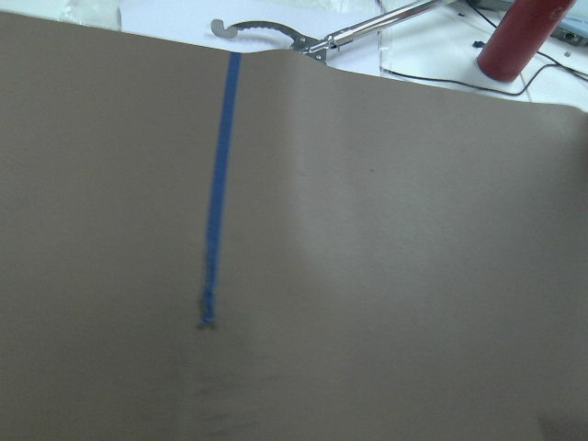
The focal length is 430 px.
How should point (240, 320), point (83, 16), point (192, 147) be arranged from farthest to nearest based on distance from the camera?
point (83, 16), point (192, 147), point (240, 320)

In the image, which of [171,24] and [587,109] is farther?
[587,109]

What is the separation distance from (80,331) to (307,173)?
192 mm

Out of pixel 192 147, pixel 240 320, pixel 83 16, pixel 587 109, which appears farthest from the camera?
pixel 587 109

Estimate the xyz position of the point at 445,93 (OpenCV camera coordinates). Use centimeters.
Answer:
(14.7, -12.7, 41.8)

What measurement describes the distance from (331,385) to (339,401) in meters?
0.010

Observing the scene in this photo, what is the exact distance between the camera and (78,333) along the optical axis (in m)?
0.249

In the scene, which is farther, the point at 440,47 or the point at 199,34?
the point at 440,47

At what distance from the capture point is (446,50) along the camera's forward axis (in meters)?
0.627

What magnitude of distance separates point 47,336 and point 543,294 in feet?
1.106

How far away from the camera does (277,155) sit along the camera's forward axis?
342 millimetres

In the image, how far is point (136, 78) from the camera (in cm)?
35.7

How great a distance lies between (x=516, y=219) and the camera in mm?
352

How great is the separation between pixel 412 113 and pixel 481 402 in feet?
0.816

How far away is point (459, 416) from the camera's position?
0.263 m

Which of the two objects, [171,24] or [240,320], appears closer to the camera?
[240,320]

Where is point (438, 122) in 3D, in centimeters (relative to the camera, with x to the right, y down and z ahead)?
(13.3, -9.3, 39.5)

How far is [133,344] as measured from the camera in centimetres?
25.2

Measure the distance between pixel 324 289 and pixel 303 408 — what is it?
7.6 cm

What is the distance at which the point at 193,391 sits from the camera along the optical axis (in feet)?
0.803

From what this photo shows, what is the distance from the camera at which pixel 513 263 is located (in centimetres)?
32.9

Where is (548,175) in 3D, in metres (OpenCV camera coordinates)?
(0.229, -0.042, 0.384)

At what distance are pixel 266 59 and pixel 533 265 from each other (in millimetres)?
288
